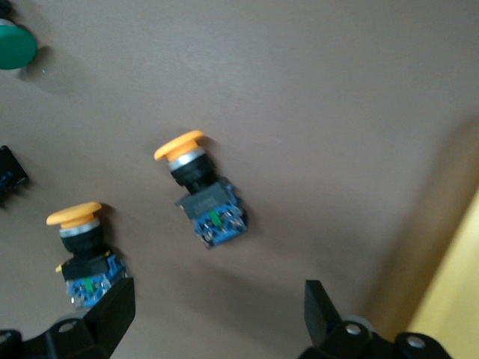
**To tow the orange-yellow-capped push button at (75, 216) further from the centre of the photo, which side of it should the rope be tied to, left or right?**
Left.

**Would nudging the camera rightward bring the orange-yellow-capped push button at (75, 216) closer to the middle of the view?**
No.

